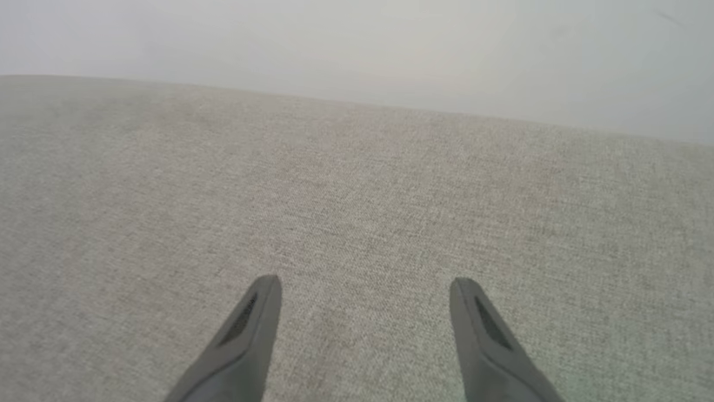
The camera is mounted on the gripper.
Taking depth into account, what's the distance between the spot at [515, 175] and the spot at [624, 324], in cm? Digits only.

8.6

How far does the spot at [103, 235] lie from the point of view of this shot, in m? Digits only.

0.190

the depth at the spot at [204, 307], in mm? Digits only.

153

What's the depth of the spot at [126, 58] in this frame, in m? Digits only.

0.551

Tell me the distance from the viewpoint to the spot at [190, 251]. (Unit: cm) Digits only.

17.6

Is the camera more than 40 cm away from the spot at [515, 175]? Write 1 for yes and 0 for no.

0

